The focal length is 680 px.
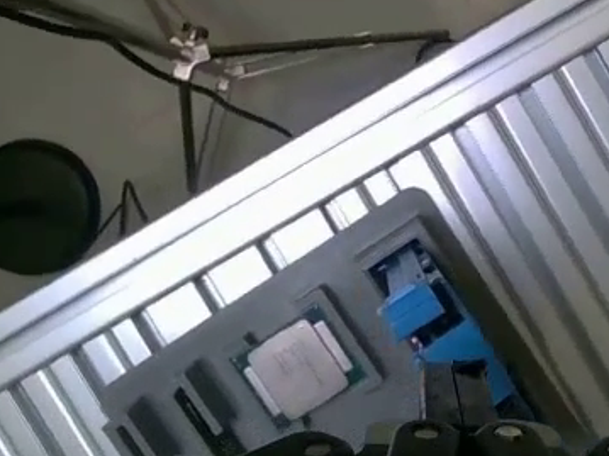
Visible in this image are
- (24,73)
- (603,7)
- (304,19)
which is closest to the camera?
(603,7)

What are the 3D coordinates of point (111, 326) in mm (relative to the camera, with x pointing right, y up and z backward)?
(-102, -52, -381)

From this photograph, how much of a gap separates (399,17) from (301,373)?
89.6 cm

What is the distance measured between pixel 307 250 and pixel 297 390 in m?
0.072

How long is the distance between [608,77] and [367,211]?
0.146m

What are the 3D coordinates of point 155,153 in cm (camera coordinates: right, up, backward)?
(-25.3, 13.0, -119.5)

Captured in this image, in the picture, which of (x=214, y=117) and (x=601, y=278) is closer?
(x=601, y=278)

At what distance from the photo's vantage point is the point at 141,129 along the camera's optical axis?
1.195 meters

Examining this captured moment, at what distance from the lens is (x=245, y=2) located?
45.31 inches

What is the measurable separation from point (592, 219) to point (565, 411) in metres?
0.102

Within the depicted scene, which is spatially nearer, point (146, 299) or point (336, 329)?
point (336, 329)

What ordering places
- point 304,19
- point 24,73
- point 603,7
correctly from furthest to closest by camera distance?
point 24,73
point 304,19
point 603,7

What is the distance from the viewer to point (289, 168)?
1.170 feet

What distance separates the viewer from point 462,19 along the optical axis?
110.3 centimetres

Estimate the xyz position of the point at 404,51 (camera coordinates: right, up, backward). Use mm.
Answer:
(169, 298, -1109)

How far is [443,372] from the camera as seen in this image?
15.6cm

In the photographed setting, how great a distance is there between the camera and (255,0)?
1148 millimetres

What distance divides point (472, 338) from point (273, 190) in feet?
0.601

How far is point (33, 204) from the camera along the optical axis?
1.208 meters

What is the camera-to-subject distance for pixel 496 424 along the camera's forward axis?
123 millimetres

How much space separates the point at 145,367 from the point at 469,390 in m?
0.252

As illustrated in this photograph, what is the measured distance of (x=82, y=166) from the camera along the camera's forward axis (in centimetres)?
120.6
